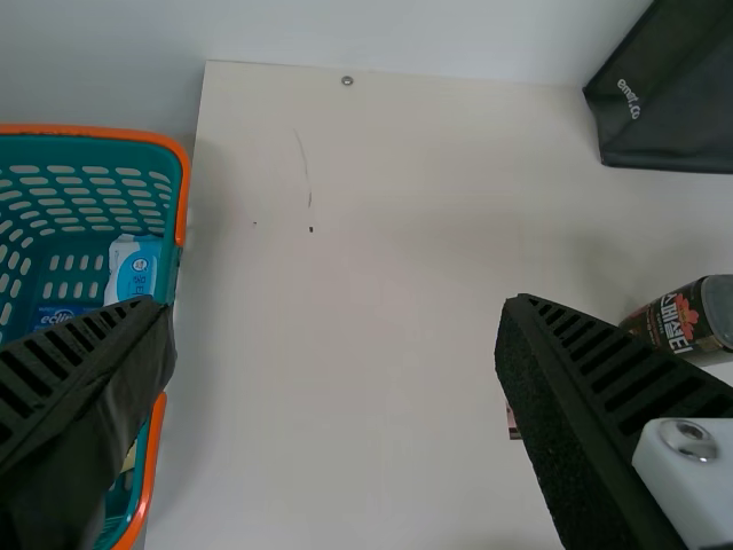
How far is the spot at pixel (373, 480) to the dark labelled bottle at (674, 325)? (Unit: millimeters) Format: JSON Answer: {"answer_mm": 292}
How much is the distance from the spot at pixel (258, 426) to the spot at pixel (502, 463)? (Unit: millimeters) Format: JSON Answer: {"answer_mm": 222}
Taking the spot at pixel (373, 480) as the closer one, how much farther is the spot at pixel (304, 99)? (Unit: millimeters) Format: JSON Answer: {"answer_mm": 145}
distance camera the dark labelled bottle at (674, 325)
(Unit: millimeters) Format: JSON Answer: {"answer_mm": 382}
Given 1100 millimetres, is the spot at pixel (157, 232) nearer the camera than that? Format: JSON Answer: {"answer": true}
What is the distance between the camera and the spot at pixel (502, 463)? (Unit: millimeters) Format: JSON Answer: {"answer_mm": 404}
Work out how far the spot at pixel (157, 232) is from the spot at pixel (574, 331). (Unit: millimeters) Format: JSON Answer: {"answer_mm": 566}
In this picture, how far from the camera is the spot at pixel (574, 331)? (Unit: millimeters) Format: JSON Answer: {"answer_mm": 94}
